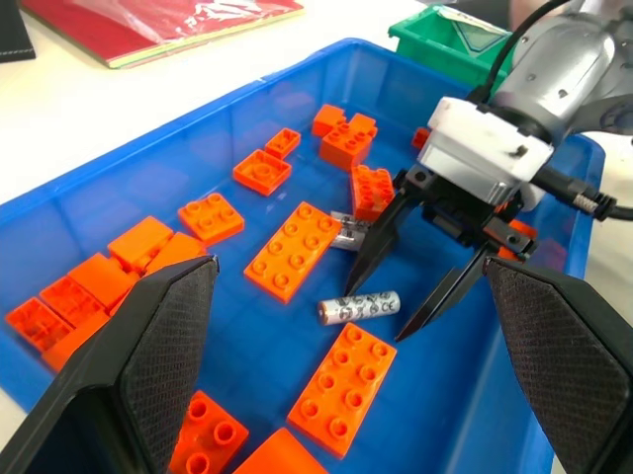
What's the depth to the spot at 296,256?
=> roughly 22.4 cm
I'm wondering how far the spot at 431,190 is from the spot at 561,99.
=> roughly 7.3 cm
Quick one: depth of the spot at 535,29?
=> roughly 20.7 cm
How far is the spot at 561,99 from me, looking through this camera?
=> roughly 18.5 cm
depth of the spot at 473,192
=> roughly 18.2 cm
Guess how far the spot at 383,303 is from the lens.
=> roughly 21.9 cm
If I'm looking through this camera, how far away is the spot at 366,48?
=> roughly 34.9 cm
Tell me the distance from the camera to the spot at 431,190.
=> roughly 20.7 cm
